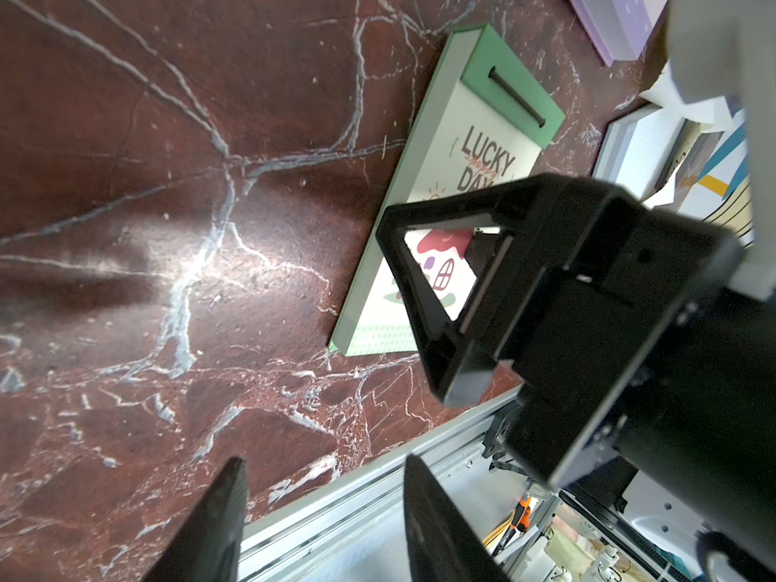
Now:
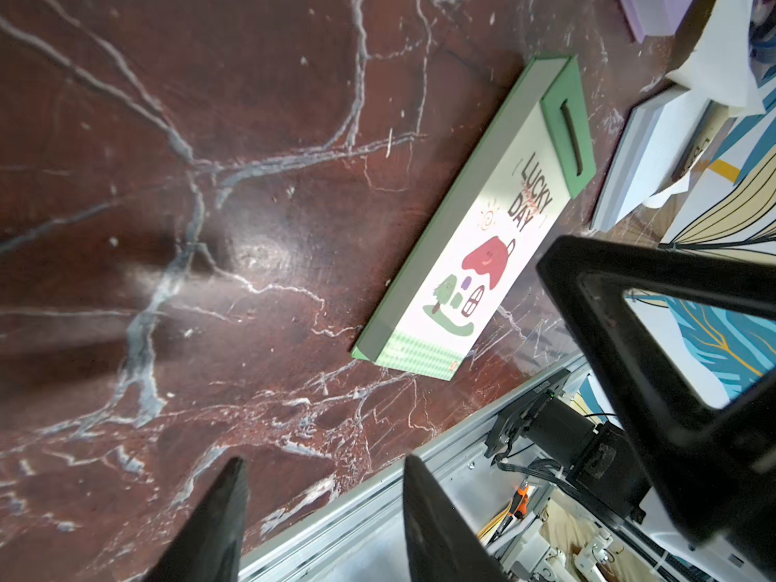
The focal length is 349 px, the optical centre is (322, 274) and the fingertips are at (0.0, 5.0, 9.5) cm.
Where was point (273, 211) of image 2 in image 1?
[288, 200]
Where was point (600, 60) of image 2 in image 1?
[572, 81]
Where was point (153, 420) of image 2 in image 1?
[185, 373]
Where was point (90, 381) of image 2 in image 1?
[139, 332]
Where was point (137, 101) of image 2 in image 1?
[190, 109]
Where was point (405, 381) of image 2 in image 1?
[401, 367]
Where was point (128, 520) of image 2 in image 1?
[158, 466]
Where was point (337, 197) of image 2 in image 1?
[340, 190]
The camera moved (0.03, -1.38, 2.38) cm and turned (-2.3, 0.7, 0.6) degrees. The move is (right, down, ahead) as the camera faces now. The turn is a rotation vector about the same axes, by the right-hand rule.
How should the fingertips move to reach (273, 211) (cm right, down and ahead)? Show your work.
Same point in image 1: (288, 200)
Lens distortion: small, but non-square pixels can throw off triangulation
Depth by eye: about 10.9 cm
Right of the camera: about -1.5 cm
Down from the camera: about -1.8 cm
From the fingertips = (right, down, depth) - fingertips = (-1.5, -1.8, 10.9) - (0.0, 5.0, 9.5) = (-1.5, -6.8, 1.4) cm
Between the fingers? no
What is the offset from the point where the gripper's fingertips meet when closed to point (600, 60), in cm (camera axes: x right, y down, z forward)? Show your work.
Same point in image 1: (572, 81)
Lens distortion: small
Corrected for the turn = (572, 81) rotated by (2.3, -0.7, -0.6) degrees = (569, 61)
Parallax in x = 569 - 600 = -31 px
Pixels from centre = 569 - 322 = 247 px
Depth = (focal length * move right - pixels from centre * move ahead) / parallax = (349 * 0.03 - 247 * 2.38) / (-31) = (10.47 - 587.86) / (-31) = -577.39 / (-31) = 18.6 cm
Right of the camera: about 14.9 cm
Down from the camera: about -10.7 cm
From the fingertips = (right, down, depth) - fingertips = (14.9, -10.7, 18.6) - (0.0, 5.0, 9.5) = (14.9, -15.7, 9.1) cm
Between the fingers? no
